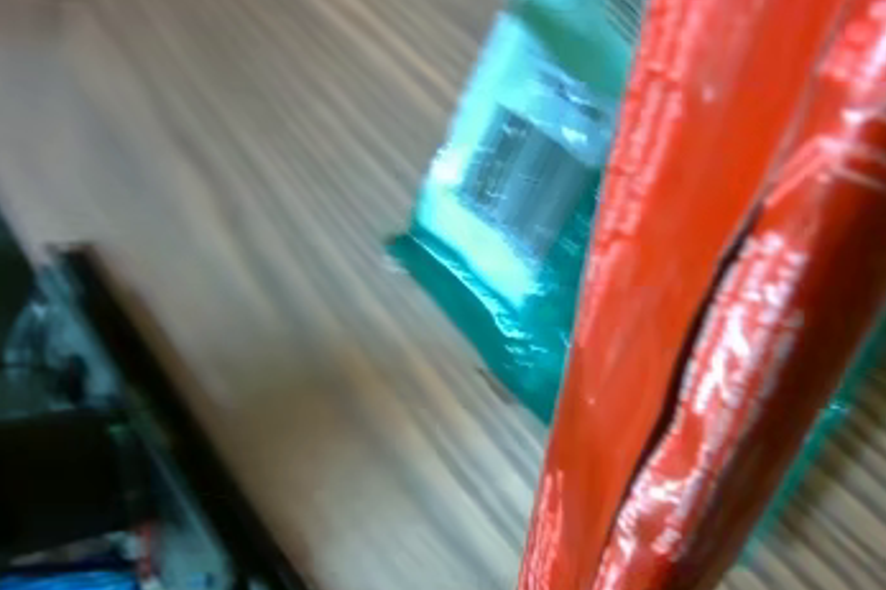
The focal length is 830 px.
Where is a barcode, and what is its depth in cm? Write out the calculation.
Pixel: (522, 187)
Endpoints: (491, 222), (552, 139)
Span in the image = sqrt((552 - 491)^2 + (222 - 139)^2) = 103 px
True span: about 2.8 cm
Depth = focal length * true span / span in the image = 830 * 2.8 / 103 = 22.6 cm
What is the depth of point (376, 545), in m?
0.315
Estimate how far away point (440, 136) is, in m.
0.260
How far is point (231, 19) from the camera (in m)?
0.333
